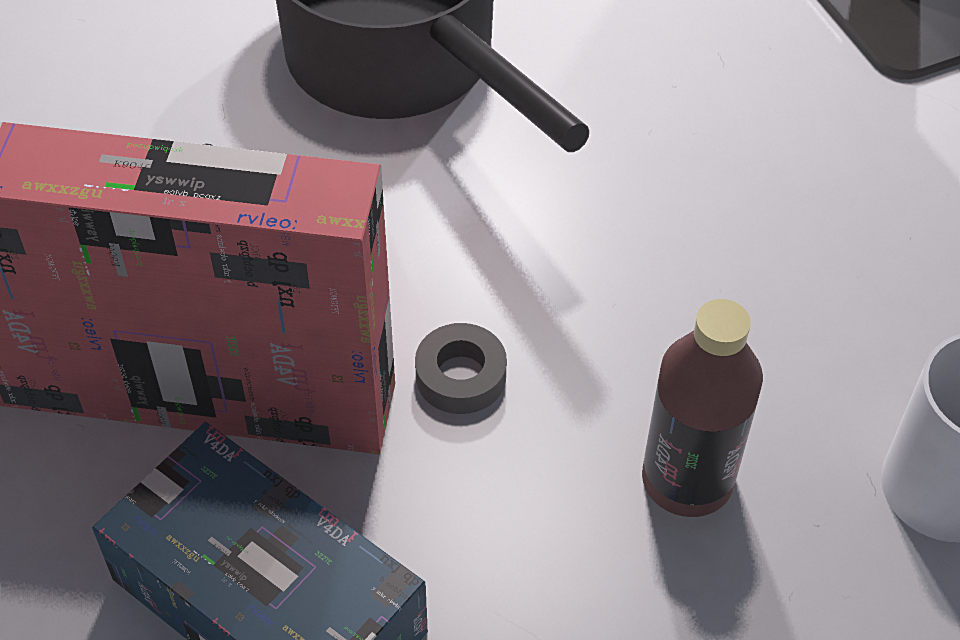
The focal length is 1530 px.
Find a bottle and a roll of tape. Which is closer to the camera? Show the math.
Bottle: pixel (702, 413), depth ≈ 87.0 cm
Roll of tape: pixel (465, 389), depth ≈ 99.6 cm
Depths: 87.0 < 99.6
Closer to the camera: bottle
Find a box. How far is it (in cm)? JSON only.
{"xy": [251, 555], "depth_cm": 86.9}
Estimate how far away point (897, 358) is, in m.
1.04
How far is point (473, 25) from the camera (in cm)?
113.5
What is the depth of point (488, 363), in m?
1.01
